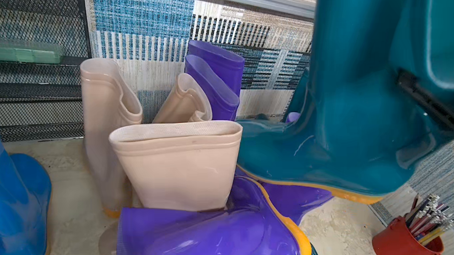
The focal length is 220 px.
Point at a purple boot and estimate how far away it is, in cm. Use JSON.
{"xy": [203, 248], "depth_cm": 25.1}
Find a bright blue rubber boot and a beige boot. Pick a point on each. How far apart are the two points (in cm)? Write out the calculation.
Bright blue rubber boot: at (0, 186), depth ~ 24.4 cm
Beige boot: at (178, 159), depth ~ 30.5 cm
Gap across the image ~ 18.2 cm
Depth gap = 30.5 - 24.4 = 6.1 cm
Distance = sqrt(gap across the image**2 + depth gap**2) = sqrt(18.2**2 + 6.1**2) = 19.2 cm
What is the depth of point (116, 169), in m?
0.390
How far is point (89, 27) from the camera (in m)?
0.473
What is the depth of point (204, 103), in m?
0.413
